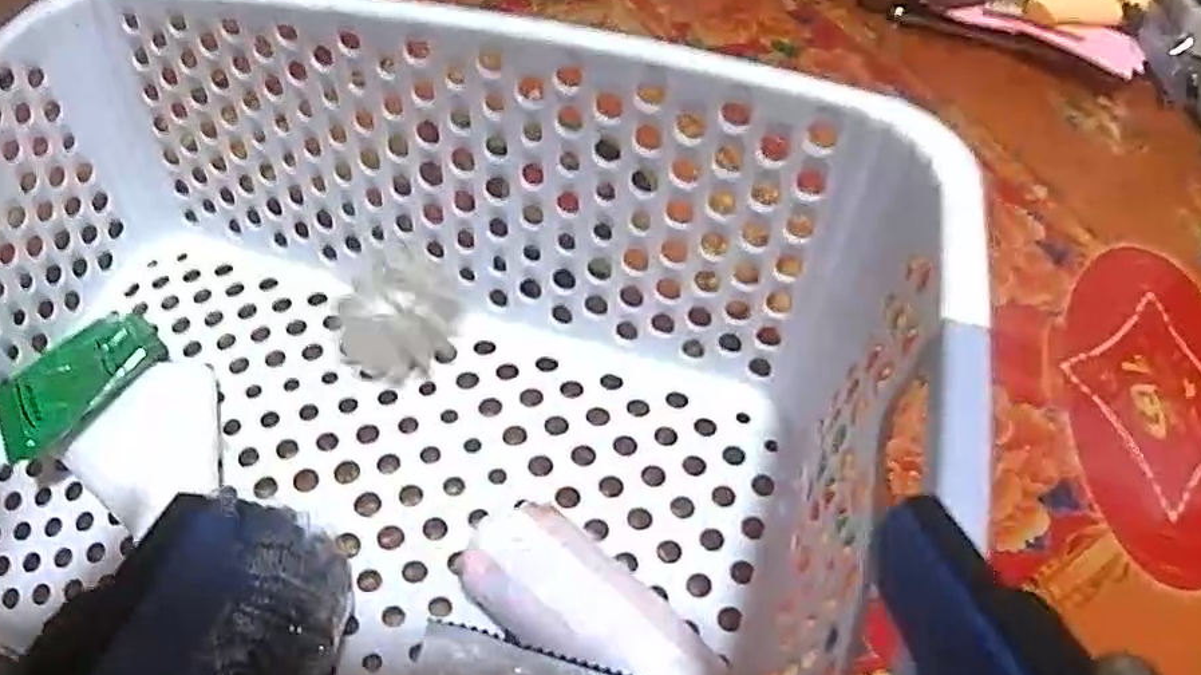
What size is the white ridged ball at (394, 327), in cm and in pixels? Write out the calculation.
True size ≈ 4.7 cm
Edges: (361, 373), (441, 266)
Apparent size = sqrt((441 - 361)^2 + (373 - 266)^2) = 134 px
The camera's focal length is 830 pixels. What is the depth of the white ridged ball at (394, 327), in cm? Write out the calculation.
Distance = focal length * true size / apparent size = 830 * 4.7 / 134 = 29.1 cm
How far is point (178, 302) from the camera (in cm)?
30.5
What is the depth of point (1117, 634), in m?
0.213
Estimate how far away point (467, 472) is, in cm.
25.4
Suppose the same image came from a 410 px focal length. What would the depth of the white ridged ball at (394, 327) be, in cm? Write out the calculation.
Distance = focal length * true size / apparent size = 410 * 4.7 / 134 = 14.4 cm
